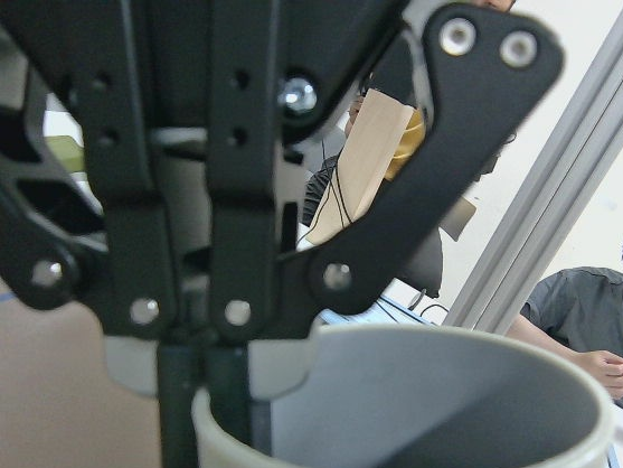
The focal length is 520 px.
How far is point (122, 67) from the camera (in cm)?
9.4
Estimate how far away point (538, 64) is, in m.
0.086
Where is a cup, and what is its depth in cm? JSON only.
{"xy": [416, 431], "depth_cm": 14.9}
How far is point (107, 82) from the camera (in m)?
0.095
